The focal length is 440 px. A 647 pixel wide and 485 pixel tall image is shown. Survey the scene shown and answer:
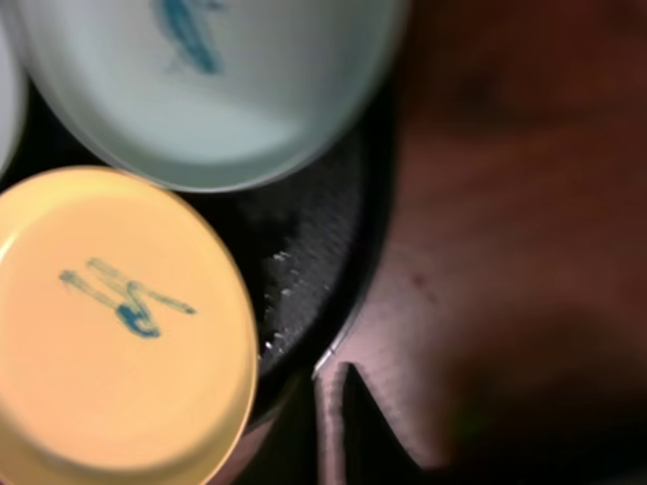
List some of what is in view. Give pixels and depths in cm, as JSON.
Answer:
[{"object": "yellow plate", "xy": [92, 324], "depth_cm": 24.4}]

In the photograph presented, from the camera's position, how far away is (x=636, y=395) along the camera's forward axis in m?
0.224

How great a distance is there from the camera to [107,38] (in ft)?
0.728

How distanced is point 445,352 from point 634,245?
0.345ft

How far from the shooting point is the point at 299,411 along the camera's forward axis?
7.2cm

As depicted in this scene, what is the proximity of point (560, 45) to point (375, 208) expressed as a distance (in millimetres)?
113

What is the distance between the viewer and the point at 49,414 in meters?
0.255

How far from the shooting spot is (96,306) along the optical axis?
0.241 metres

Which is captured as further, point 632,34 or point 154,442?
point 154,442

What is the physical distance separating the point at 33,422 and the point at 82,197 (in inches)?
5.57

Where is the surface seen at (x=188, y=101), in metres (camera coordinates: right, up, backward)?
(-0.069, 0.072, -0.222)

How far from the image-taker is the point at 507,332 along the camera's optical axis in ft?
0.746

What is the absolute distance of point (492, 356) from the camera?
23.0 cm

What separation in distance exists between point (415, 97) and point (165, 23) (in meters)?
0.131

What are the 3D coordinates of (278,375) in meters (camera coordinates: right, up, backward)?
(-0.025, -0.073, -0.242)

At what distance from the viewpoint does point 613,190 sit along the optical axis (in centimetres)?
20.9
